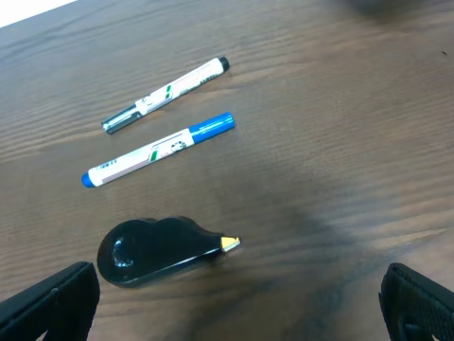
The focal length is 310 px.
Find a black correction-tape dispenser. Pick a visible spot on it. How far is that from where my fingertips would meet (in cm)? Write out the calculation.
Where the fingertips would meet: pixel (233, 280), depth: about 9.5 cm
Black correction-tape dispenser: pixel (149, 247), depth: about 20.5 cm
Ahead = object depth - fingertip depth = 20.5 - 9.5 = 11.0 cm
Right of the fingertips: about -5.7 cm
Down from the fingertips: about 1.7 cm
Total distance = sqrt(ahead^2 + right^2 + down^2) = sqrt(11.0^2 + (-5.7)^2 + 1.7^2) = 12.5 cm
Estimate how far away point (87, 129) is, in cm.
31.7
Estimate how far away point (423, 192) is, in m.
0.198
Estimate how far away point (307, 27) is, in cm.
32.4
